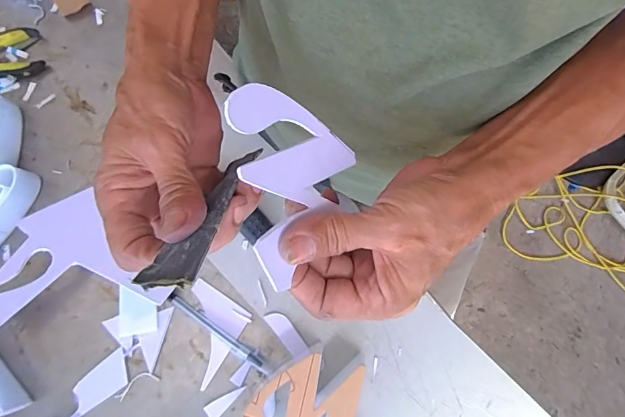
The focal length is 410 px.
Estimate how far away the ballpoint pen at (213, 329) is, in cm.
43.0
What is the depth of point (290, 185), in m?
0.239
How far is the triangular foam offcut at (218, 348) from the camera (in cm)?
43.4
